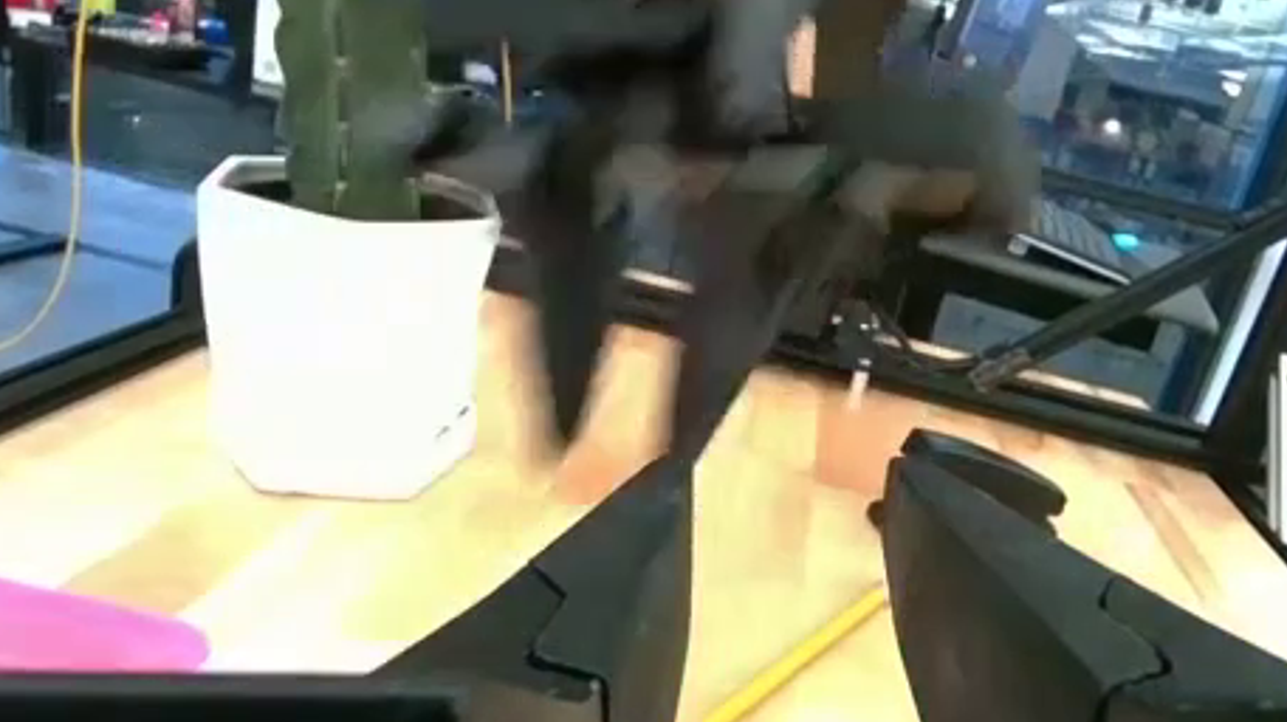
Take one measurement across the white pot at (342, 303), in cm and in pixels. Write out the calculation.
Actual span ≈ 12.3 cm
Opposite edges: (207, 318), (479, 348)
Apparent span = √((479 - 207)² + (348 - 318)²) = 274 px
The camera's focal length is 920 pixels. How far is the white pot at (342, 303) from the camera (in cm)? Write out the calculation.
Distance from the camera = focal length × actual span / apparent span = 920 × 12.3 / 274 = 41.3 cm
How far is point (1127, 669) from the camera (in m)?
0.059
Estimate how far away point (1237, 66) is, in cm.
326.7
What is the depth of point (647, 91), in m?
0.220
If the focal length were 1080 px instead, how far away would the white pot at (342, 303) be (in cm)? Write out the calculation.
Distance from the camera = focal length × actual span / apparent span = 1080 × 12.3 / 274 = 48.5 cm
